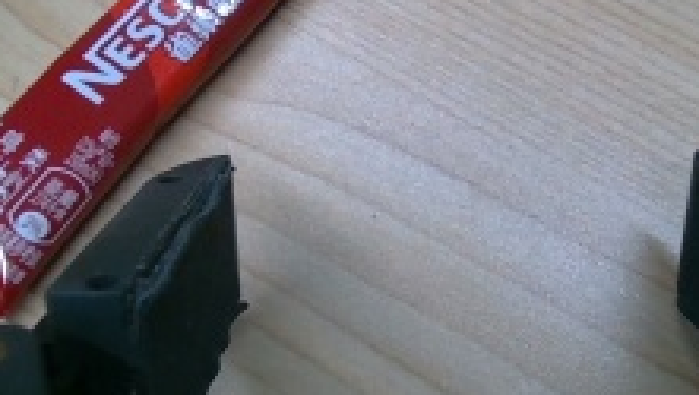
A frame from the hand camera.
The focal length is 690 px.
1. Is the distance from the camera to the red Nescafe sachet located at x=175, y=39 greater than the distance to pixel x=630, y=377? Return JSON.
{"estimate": true}
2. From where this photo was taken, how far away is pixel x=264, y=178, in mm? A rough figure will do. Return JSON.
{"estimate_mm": 120}
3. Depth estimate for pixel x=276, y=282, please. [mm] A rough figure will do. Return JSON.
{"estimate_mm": 112}
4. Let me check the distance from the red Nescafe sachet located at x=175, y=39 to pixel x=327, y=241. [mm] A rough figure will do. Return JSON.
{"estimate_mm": 45}
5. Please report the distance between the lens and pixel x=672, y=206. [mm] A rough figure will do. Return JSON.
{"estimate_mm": 109}
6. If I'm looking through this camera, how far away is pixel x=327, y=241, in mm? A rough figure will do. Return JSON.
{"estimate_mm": 114}
